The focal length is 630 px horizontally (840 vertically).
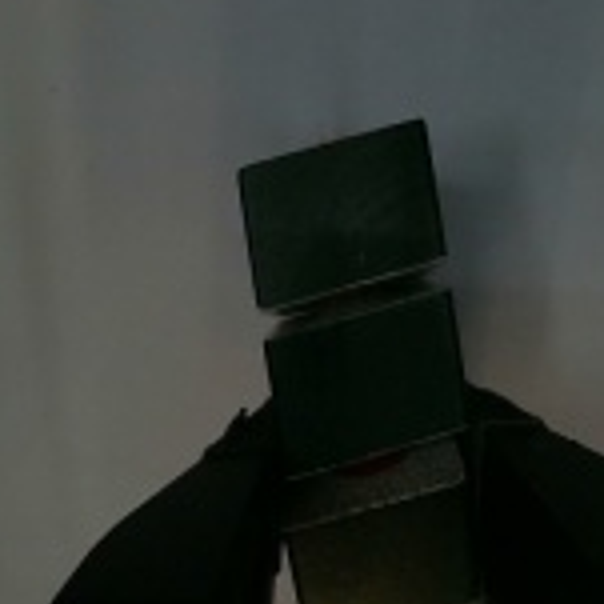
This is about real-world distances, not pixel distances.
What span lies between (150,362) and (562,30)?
121 mm

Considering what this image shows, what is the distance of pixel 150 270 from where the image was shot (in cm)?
17.1

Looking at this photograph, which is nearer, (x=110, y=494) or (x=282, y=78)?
(x=282, y=78)

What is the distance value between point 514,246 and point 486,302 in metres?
0.012

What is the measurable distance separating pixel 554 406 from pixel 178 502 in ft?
0.324

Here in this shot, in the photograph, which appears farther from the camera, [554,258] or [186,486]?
[554,258]

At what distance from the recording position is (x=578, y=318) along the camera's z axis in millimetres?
147

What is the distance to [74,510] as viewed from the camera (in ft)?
0.624

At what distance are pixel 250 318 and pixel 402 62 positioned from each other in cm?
6.1

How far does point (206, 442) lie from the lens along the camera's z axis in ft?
0.576

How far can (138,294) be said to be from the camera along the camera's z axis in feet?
0.568

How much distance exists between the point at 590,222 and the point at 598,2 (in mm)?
36

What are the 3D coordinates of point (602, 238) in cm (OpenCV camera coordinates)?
(7.0, -1.1, 14.3)

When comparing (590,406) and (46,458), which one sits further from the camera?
(46,458)

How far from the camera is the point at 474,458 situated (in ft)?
0.371

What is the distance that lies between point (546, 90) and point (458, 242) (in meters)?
0.032

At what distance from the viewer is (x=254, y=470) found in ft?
0.341

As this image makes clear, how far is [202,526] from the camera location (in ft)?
0.291

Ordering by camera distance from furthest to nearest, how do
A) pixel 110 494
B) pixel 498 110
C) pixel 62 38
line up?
1. pixel 110 494
2. pixel 62 38
3. pixel 498 110

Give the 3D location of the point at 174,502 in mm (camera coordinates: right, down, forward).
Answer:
(-20, 23, 96)

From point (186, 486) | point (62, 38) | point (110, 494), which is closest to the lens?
point (186, 486)

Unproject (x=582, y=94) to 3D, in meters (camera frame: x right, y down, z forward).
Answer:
(0.063, -0.035, 0.139)

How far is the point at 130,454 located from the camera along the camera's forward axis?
0.598 feet
